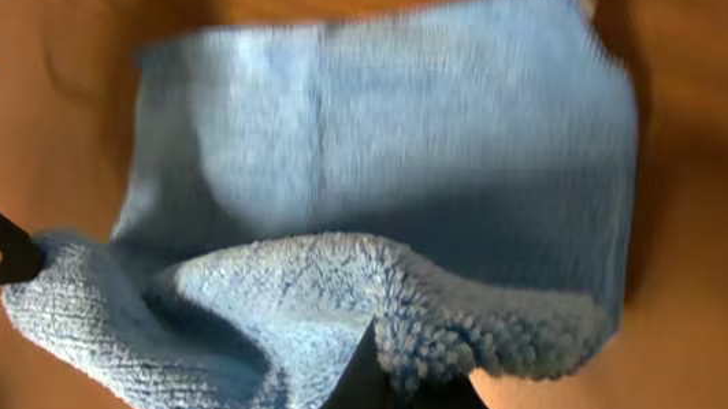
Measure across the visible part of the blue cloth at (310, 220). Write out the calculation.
True size ≈ 26.5 cm
Edge pixels: (48, 255), (634, 177)
Size in the image = √((634 - 48)² + (255 - 177)²) = 591 px
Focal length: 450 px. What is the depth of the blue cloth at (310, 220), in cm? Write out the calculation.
Distance = focal length × true size / size in the image = 450 × 26.5 / 591 = 20.2 cm
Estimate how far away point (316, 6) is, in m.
0.25
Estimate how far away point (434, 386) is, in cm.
6.2
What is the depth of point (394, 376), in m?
0.07
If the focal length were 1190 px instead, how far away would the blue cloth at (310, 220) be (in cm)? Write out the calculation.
Distance = focal length × true size / size in the image = 1190 × 26.5 / 591 = 53.4 cm
